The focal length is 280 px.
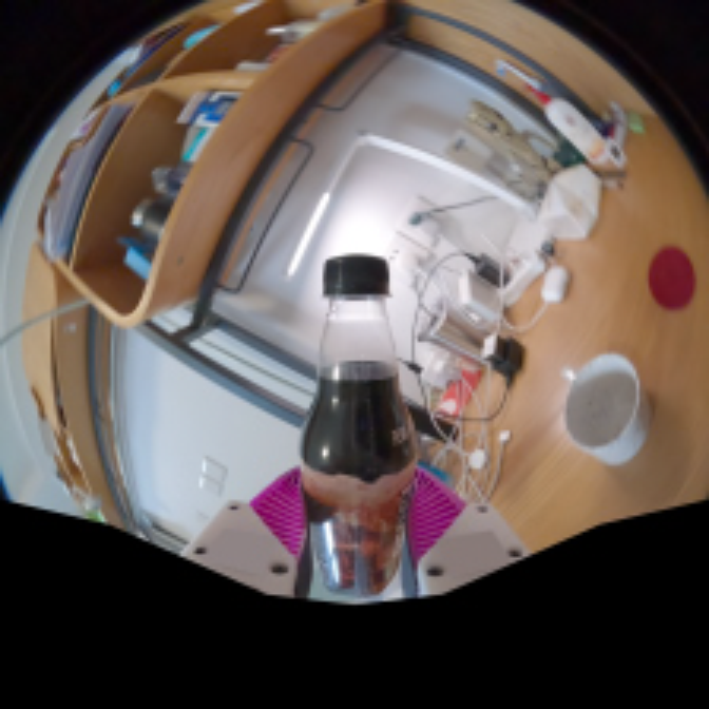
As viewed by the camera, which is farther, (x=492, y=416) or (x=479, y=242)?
(x=479, y=242)

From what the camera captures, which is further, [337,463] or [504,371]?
[504,371]

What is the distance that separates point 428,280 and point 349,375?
1.612 ft

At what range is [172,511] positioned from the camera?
955 millimetres

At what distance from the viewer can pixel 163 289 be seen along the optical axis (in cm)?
32.2

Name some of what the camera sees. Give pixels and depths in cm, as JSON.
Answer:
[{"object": "dark bottle", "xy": [356, 428], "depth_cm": 9.8}]

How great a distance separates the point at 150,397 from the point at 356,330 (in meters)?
0.937

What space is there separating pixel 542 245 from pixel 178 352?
25.09 inches

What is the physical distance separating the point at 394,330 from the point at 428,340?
154 millimetres

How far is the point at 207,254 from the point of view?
1.321 ft

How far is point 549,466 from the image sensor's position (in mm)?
234

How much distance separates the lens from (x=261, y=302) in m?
0.580

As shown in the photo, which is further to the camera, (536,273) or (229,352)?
(229,352)

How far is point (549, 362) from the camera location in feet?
1.016

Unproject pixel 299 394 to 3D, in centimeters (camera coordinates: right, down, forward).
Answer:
(-13.6, 9.8, 64.3)

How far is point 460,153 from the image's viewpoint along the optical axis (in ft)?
1.354

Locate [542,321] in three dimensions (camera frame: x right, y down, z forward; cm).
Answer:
(28.6, -4.9, 35.1)

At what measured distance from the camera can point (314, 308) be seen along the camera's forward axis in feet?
1.907
